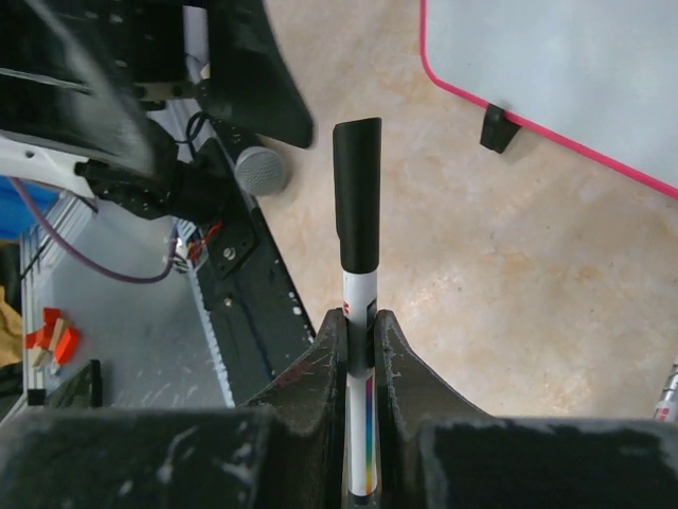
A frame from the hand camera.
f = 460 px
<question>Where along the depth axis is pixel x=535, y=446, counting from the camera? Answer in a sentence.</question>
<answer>That's 3.1 cm.</answer>
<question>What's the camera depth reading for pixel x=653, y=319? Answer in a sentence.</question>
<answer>I'd say 24.9 cm.</answer>
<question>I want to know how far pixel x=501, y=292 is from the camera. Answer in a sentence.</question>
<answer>I'd estimate 31.4 cm.</answer>
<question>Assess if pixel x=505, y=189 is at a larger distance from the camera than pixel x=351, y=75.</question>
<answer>no</answer>
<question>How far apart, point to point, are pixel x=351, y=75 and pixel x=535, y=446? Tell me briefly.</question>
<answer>Around 48.3 cm, point to point.</answer>
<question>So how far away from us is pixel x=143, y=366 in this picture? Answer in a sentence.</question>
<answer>I'd say 59.1 cm.</answer>
